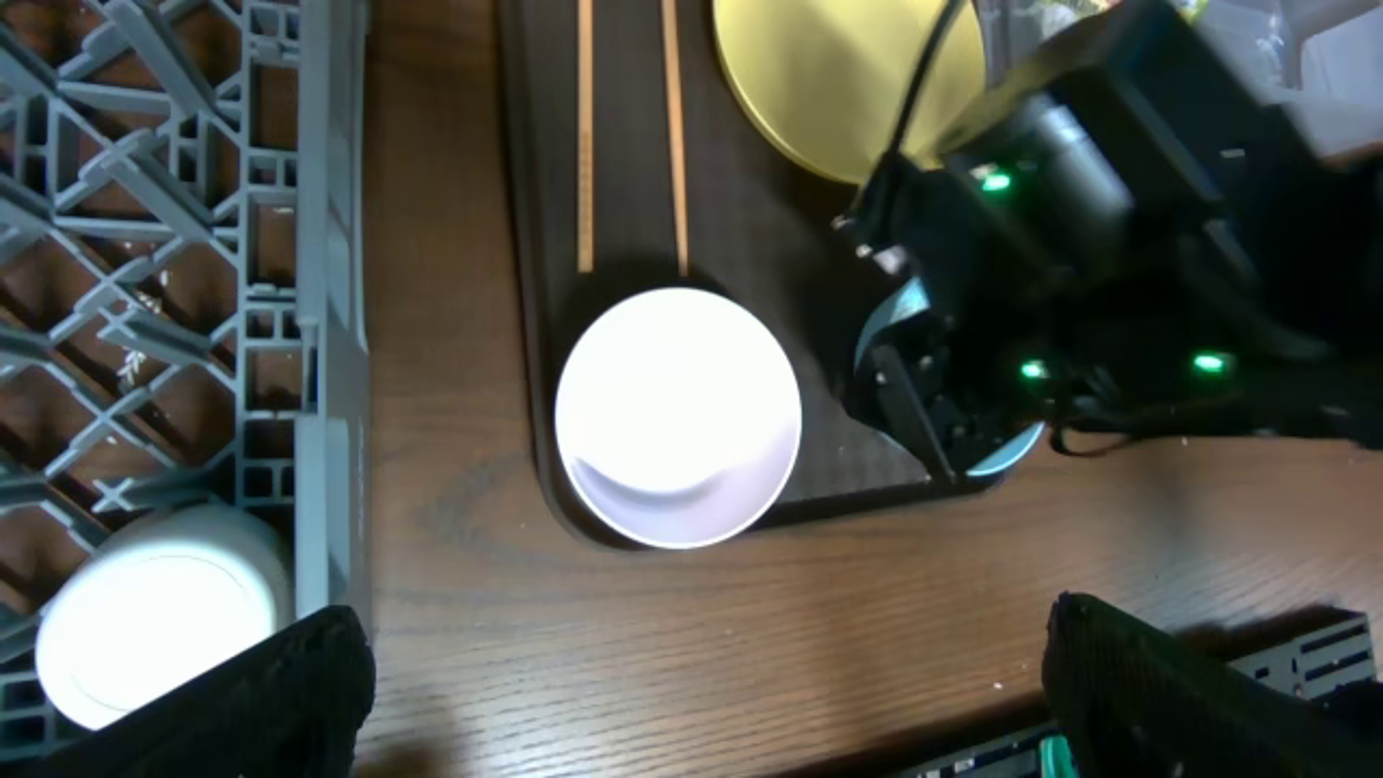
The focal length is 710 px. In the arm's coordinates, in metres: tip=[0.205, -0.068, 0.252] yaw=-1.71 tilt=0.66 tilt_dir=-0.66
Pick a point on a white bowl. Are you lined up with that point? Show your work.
White bowl: at (679, 403)
Spot straight below the gripper: (494, 509)
Error right in the image ~ 0.090 m
Error up in the image ~ 0.055 m
Image right, in the arm's axes = (cos(yaw), sin(yaw)) = (cos(-1.71), sin(-1.71)) = (-0.139, -0.990)
Image up, in the arm's axes = (-sin(yaw), cos(yaw)) = (0.990, -0.139)
Move = error right * image right + error up * image up = 0.090 * (-0.139, -0.990) + 0.055 * (0.990, -0.139) = (0.042, -0.097) m
Target = tip + move = (0.205, -0.068) + (0.042, -0.097) = (0.247, -0.165) m
Length of the move = sqrt(0.042**2 + (-0.097)**2) = 0.106 m
Lined up (within 0.02 m)? 0.106 >= 0.02, so no
